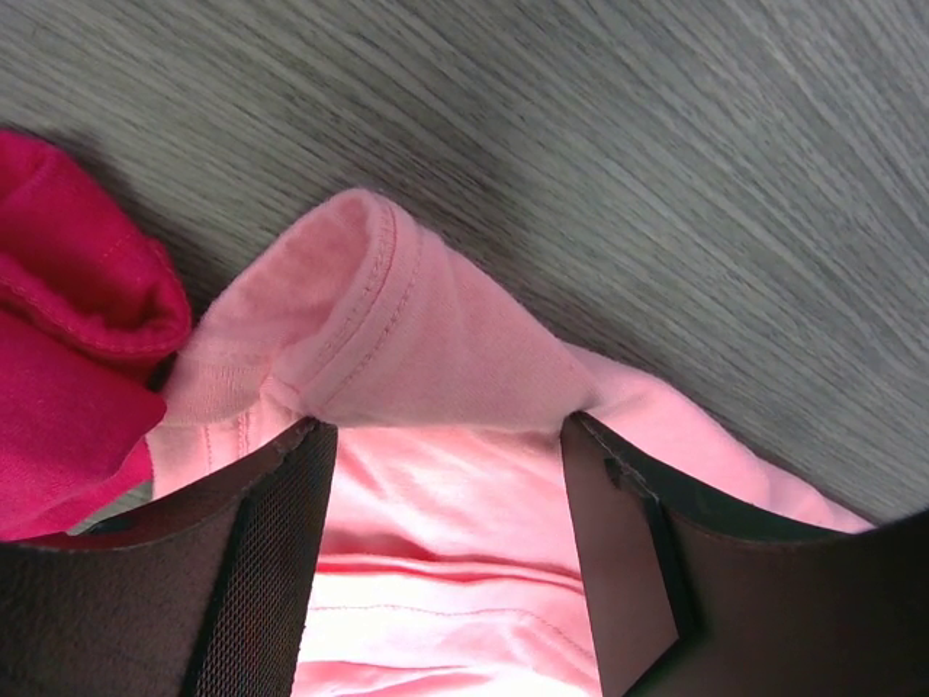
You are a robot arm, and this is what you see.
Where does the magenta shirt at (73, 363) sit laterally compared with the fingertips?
left by 0.068 m

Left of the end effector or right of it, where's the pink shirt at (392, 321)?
left

